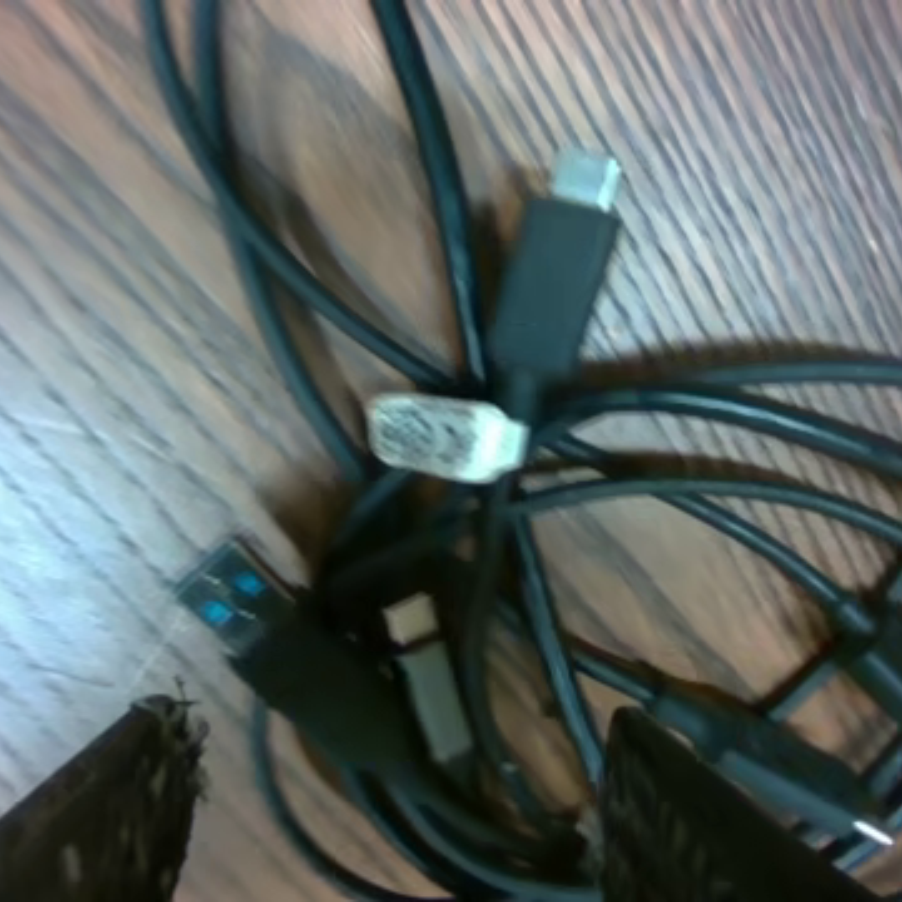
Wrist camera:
Operator: Check the distance from my fingertips to the small white label near 452,439. Measure in millimeters. Reply in plain English.
Robot: Approximately 41 millimetres.
